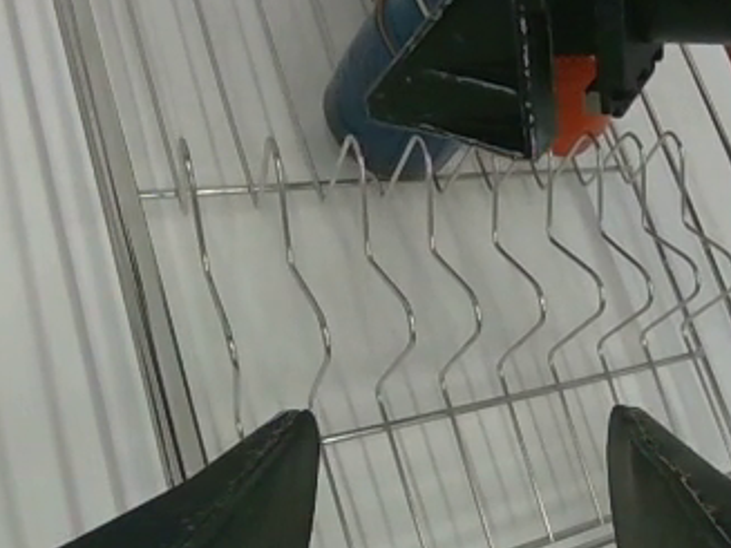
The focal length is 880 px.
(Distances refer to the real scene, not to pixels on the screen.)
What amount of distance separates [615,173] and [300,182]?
0.646 feet

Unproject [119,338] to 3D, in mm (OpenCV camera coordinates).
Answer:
(-94, 25, 345)

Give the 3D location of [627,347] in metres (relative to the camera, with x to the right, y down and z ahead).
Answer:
(0.137, 0.038, 0.444)

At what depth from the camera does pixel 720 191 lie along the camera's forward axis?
533mm

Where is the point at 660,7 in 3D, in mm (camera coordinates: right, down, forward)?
(96, -86, 278)

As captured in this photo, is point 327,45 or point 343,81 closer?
point 343,81

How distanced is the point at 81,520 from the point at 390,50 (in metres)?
0.209

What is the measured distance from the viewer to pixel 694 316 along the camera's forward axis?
472 mm

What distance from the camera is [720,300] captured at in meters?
0.493

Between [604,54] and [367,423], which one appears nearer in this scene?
[604,54]

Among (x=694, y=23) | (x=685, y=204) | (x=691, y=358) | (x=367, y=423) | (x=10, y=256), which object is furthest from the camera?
(x=685, y=204)

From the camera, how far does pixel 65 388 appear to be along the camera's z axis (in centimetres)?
32.9

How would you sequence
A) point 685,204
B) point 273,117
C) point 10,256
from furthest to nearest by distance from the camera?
point 685,204
point 273,117
point 10,256

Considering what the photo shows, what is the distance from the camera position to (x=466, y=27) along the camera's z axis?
0.298 metres

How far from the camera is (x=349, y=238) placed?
402 mm

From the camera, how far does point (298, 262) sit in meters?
0.387

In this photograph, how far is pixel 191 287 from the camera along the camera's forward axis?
365 millimetres

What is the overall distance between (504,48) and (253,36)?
0.570ft

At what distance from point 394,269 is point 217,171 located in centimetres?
8.9

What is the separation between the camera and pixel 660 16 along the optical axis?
281 mm

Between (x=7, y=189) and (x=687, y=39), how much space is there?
0.843 ft

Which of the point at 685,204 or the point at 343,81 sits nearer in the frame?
the point at 343,81

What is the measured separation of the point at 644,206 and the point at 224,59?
0.245 meters
